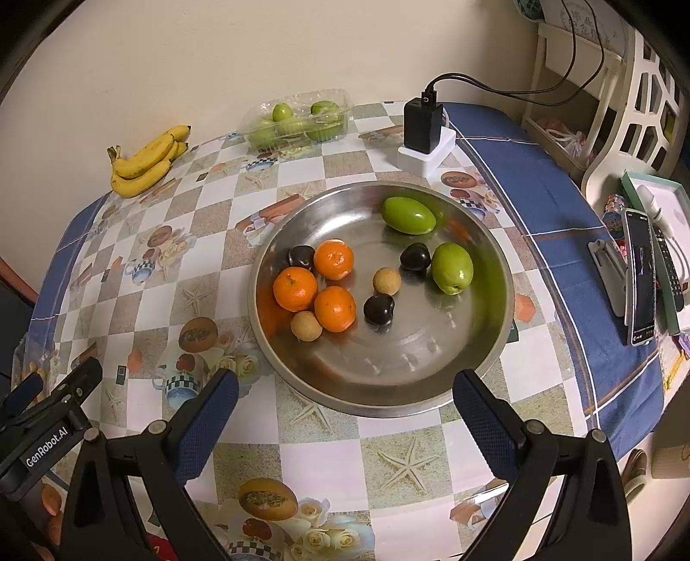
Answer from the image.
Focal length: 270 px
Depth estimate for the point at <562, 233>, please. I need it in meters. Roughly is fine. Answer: 0.26 meters.
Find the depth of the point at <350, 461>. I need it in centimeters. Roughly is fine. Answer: 18 centimeters.
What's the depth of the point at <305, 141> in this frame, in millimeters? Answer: 376 millimeters.
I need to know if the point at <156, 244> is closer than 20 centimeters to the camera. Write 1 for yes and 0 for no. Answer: 0
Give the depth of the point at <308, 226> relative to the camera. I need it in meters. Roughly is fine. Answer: 0.27 meters.
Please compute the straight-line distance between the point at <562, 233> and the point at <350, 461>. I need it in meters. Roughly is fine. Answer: 0.36 meters.
